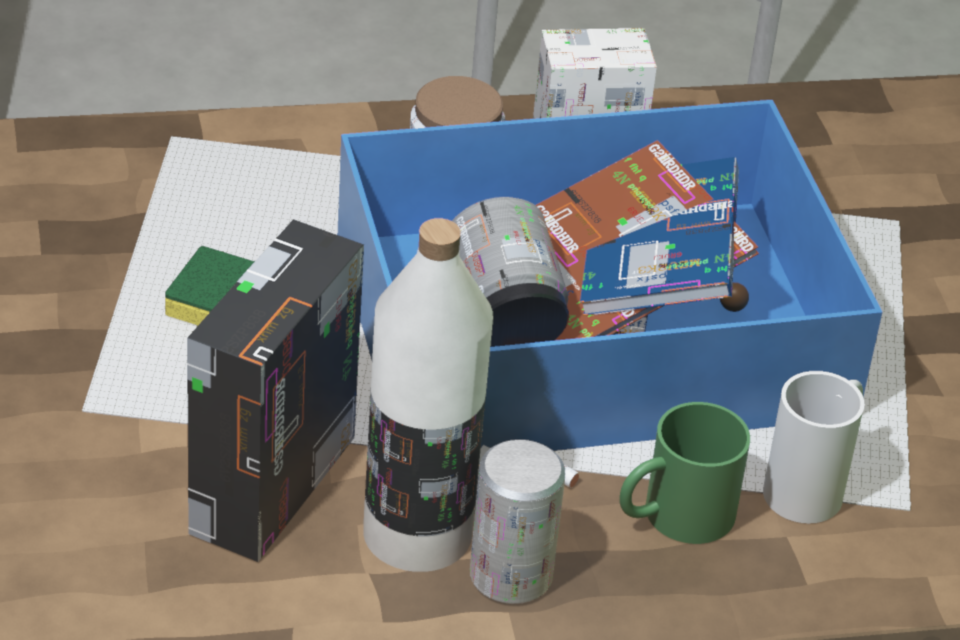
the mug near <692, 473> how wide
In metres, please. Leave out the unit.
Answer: 0.08
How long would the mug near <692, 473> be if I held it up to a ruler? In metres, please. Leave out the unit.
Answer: 0.11
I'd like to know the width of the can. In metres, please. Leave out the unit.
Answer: 0.06
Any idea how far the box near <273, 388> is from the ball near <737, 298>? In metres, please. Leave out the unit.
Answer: 0.52
